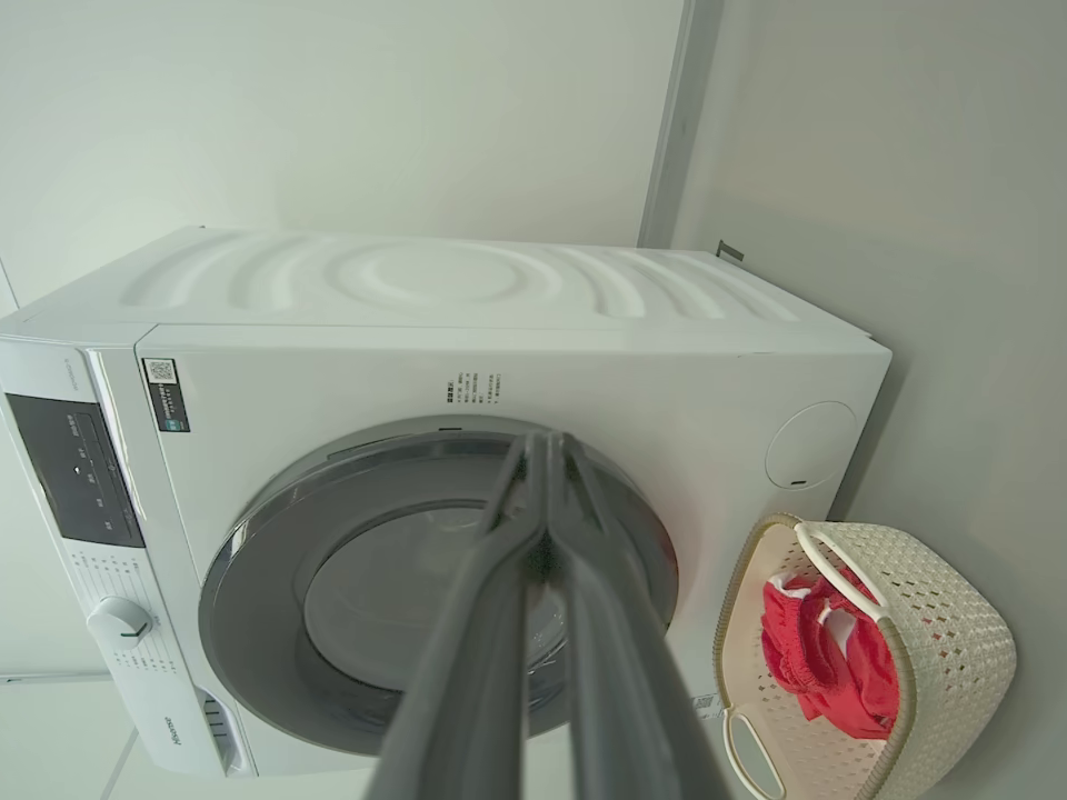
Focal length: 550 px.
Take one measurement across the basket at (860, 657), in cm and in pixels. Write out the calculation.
Physical span ≈ 27.4 cm
Opposite edges: (715, 657), (1015, 657)
Apparent span = 1015 − 715 = 300 px
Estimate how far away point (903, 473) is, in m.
0.553
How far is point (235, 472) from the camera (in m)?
0.461
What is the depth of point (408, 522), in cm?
50.4
